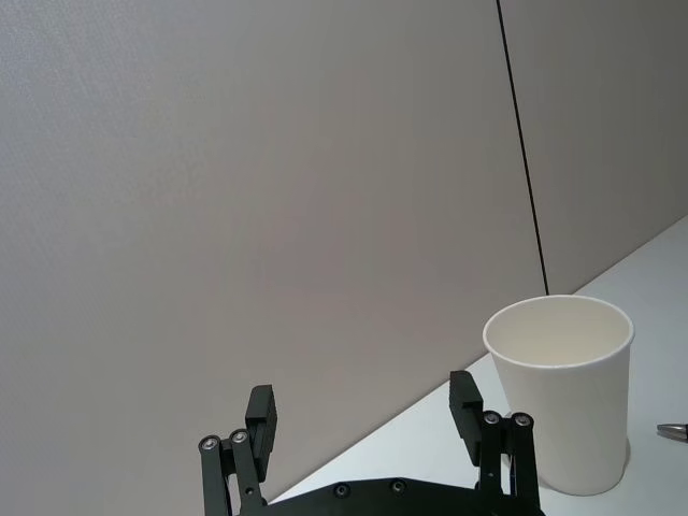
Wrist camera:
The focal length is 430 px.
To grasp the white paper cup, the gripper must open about 2.8 inches.
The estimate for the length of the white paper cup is 5.2 inches.
